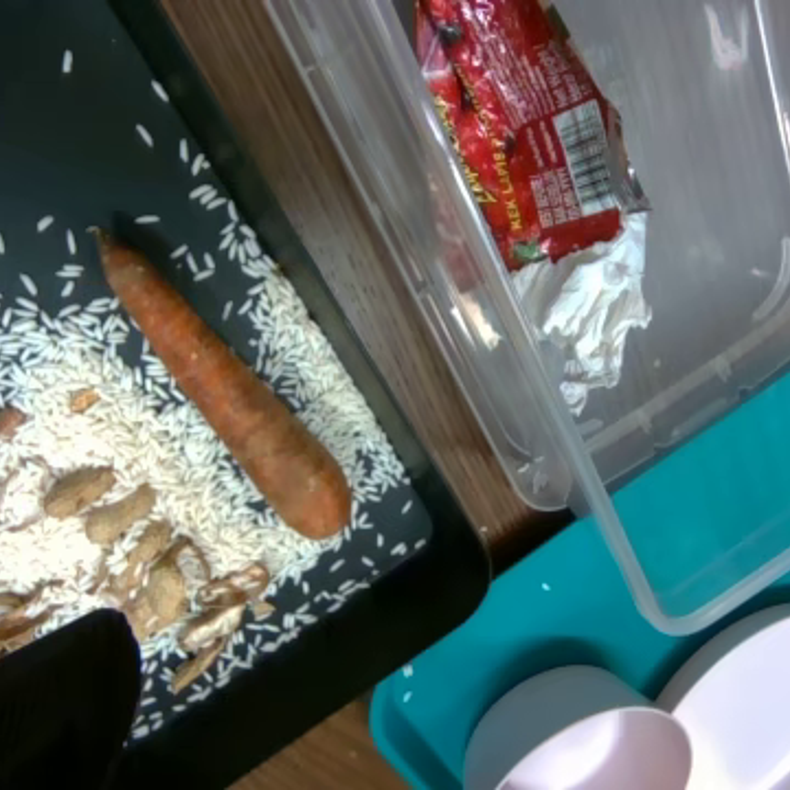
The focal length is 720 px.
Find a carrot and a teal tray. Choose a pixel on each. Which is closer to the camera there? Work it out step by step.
Carrot: pixel (281, 453), depth ~ 24.4 cm
Teal tray: pixel (558, 617), depth ~ 35.5 cm
Depths: 24.4 < 35.5
Closer: carrot
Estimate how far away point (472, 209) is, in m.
0.175
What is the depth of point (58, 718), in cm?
7.8
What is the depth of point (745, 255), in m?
0.323
